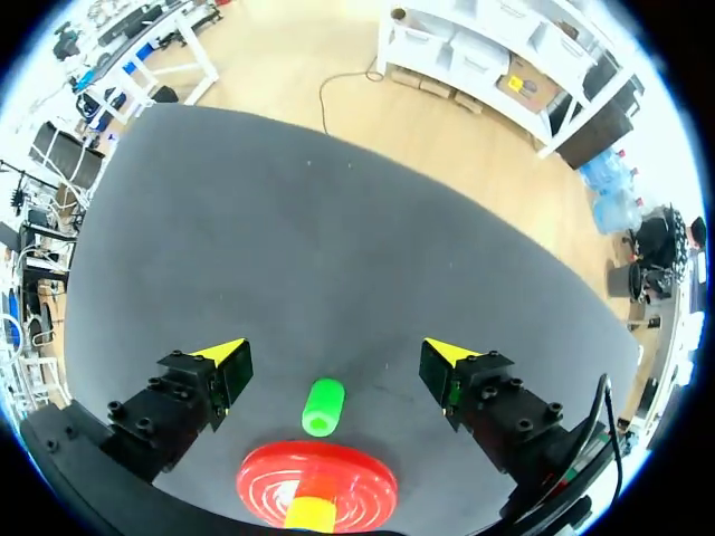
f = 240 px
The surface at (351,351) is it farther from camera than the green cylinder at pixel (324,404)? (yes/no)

yes

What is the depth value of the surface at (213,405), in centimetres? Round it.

6 cm

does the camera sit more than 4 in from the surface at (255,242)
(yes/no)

yes

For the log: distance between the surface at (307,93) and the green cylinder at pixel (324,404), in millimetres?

1414 mm

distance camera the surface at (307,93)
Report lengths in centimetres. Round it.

108 cm

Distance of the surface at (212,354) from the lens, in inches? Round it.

3 in

